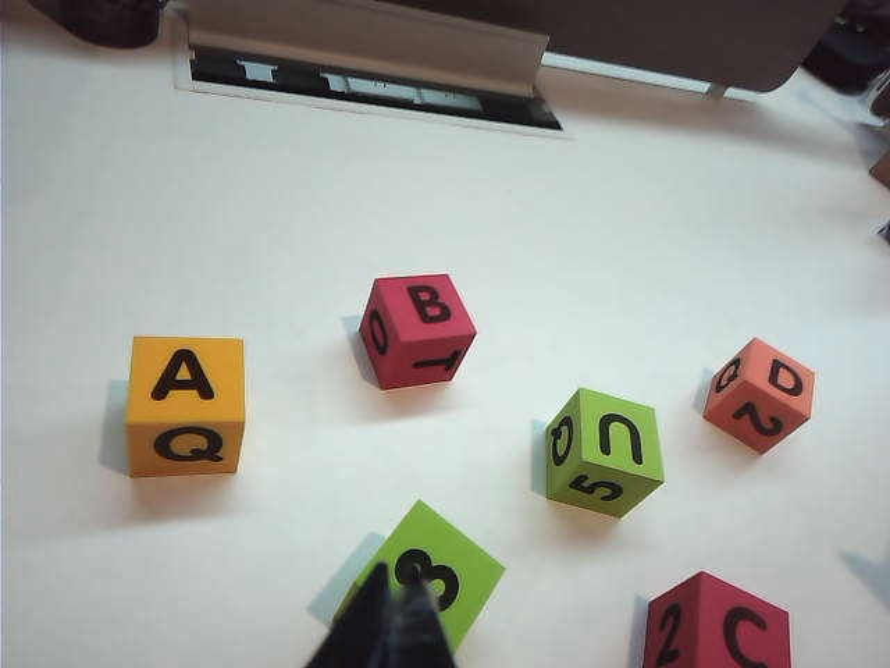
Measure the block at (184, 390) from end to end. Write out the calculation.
Physical span ≈ 6.8 cm
Endpoints: (184, 338), (184, 473)
Span in the image = 473 - 338 = 135 px
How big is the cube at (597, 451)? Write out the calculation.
Physical span ≈ 7.5 cm
Endpoints: (545, 437), (662, 469)
Span in the image = √((662 - 545)² + (469 - 437)²) = 121 px
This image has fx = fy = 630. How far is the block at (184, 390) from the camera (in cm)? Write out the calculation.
Distance = focal length × physical span / span in the image = 630 × 6.8 / 135 = 31.7 cm
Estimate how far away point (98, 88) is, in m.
0.492
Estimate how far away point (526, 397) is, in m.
0.429
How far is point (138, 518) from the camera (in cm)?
30.3
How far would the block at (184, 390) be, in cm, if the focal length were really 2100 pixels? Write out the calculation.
Distance = focal length × physical span / span in the image = 2100 × 6.8 / 135 = 105.8 cm
